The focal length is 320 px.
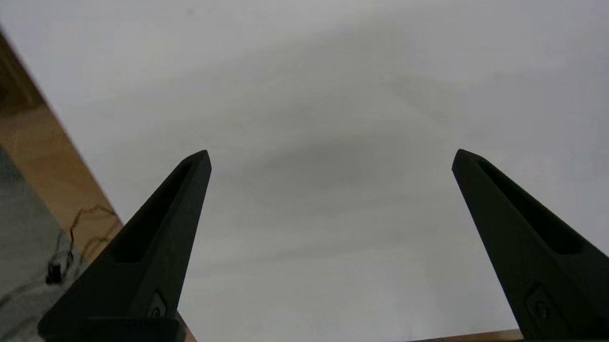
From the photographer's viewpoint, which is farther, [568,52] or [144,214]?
[568,52]

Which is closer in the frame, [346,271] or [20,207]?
[346,271]

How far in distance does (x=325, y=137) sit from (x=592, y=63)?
0.602 feet

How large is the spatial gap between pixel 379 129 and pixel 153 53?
174 mm

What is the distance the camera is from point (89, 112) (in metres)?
0.262

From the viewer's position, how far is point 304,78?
9.15 inches

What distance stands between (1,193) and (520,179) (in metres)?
1.692

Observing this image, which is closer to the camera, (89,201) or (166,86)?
(166,86)

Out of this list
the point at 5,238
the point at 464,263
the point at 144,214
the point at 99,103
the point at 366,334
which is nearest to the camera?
the point at 144,214

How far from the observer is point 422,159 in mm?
248

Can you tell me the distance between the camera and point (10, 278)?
1469 millimetres

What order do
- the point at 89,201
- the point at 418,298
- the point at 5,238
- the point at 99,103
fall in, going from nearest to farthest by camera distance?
the point at 99,103
the point at 418,298
the point at 89,201
the point at 5,238

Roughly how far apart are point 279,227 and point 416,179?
124 millimetres

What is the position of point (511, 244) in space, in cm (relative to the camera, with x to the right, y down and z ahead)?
(5.7, 2.1, 8.8)

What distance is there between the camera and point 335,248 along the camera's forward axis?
0.958 ft

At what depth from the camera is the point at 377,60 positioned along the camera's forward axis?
22.1 cm

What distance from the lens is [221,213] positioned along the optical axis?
289 mm

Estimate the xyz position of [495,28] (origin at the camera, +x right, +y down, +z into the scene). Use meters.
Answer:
(0.123, -0.092, 0.205)

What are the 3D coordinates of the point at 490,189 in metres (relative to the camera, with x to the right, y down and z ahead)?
(0.057, 0.006, 0.098)

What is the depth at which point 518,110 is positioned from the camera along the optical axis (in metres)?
0.224

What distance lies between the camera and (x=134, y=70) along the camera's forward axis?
244 mm

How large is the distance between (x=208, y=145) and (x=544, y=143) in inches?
10.07

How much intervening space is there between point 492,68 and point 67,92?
316 mm
